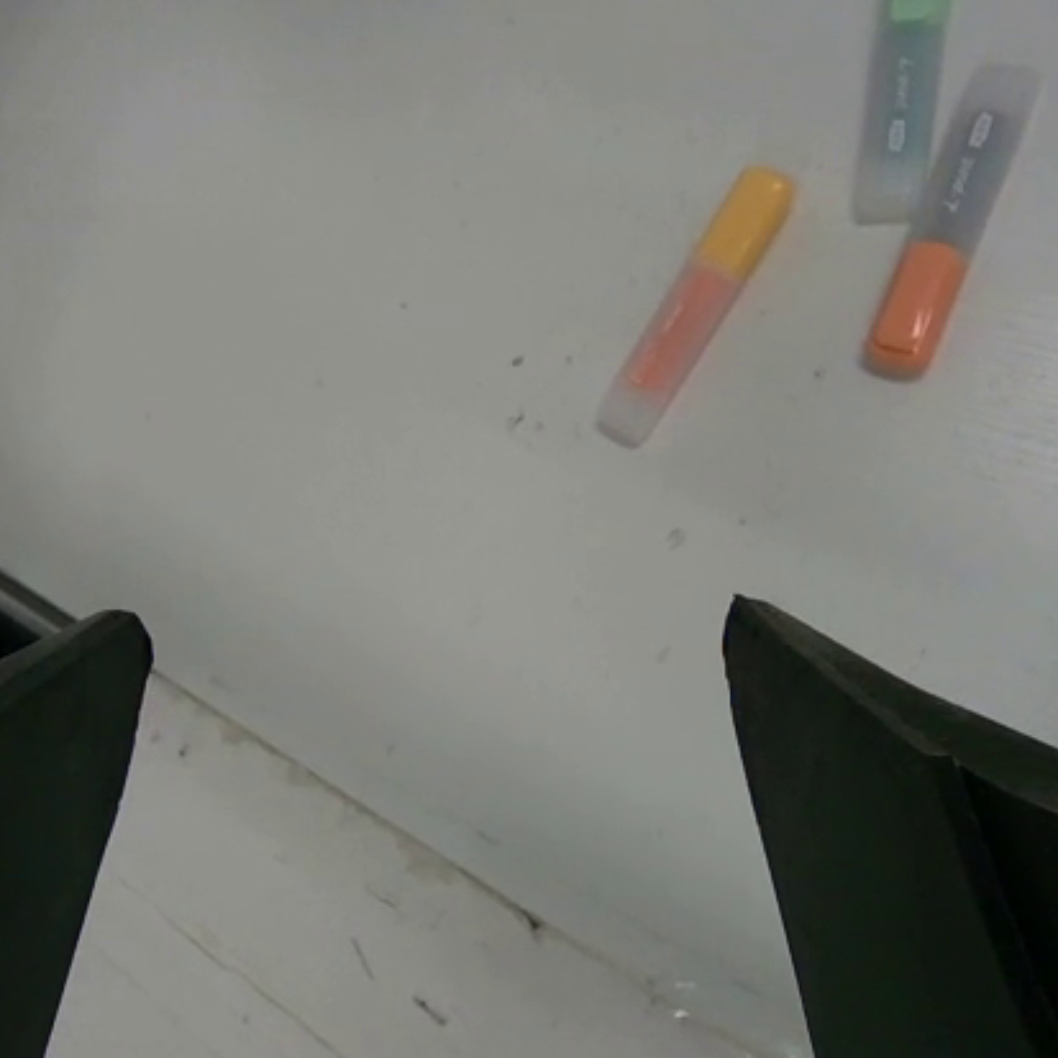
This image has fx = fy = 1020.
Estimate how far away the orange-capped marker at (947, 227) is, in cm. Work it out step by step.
Actual size: about 12.6 cm
Edge pixels: (889, 376), (1012, 67)
Apparent size = sqrt((1012 - 889)^2 + (376 - 67)^2) = 333 px
Depth = focal length * actual size / apparent size = 1020 * 12.6 / 333 = 38.6 cm
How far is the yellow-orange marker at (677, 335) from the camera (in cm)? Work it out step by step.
Actual size: about 12.2 cm
Edge pixels: (614, 439), (778, 173)
Apparent size = sqrt((778 - 614)^2 + (439 - 173)^2) = 312 px
Depth = focal length * actual size / apparent size = 1020 * 12.2 / 312 = 39.9 cm
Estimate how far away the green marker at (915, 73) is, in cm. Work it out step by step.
Actual size: about 2.7 cm
Edge pixels: (871, 67), (940, 77)
Apparent size = sqrt((940 - 871)^2 + (77 - 67)^2) = 70 px
Depth = focal length * actual size / apparent size = 1020 * 2.7 / 70 = 39.3 cm
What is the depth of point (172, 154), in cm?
57.8
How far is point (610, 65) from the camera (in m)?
0.454
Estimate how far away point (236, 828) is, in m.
0.468
